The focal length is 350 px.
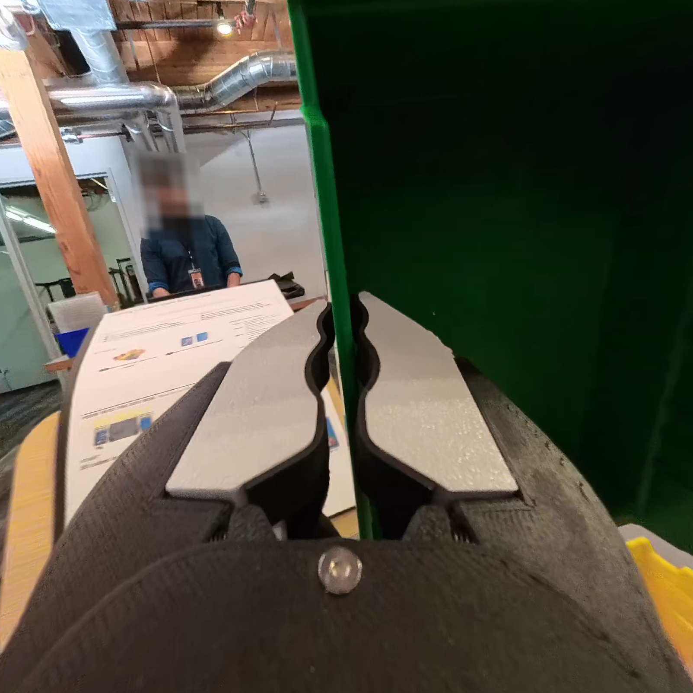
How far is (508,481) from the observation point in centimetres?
6.6

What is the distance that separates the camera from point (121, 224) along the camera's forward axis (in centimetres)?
344.4

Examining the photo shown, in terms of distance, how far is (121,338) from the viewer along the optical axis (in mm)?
491

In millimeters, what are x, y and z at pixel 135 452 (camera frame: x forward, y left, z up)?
(71, 42, -21)

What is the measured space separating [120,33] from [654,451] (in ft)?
14.641

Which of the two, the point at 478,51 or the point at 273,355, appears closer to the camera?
the point at 273,355

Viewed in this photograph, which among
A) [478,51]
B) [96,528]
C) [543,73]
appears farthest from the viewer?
[543,73]

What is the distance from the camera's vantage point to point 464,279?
19.4 cm

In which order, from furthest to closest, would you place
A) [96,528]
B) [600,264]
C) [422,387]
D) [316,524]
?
1. [316,524]
2. [600,264]
3. [422,387]
4. [96,528]

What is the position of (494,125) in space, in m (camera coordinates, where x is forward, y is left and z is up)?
(0.170, -0.074, 0.111)

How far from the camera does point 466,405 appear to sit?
8.1 centimetres

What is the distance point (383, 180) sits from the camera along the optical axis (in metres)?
0.172

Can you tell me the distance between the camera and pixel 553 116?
173mm

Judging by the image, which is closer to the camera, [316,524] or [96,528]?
[96,528]

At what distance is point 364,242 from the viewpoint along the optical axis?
7.12 inches

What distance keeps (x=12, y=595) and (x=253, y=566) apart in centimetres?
41.3

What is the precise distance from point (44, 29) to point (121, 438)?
139.69 inches

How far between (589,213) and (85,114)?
10.809 feet

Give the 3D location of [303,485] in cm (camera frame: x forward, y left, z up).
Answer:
(7.3, 0.9, -2.8)

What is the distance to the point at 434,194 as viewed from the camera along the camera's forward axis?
17.8 centimetres

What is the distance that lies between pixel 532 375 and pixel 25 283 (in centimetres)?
431.0

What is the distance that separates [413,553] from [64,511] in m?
0.421

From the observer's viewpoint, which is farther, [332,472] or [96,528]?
[332,472]
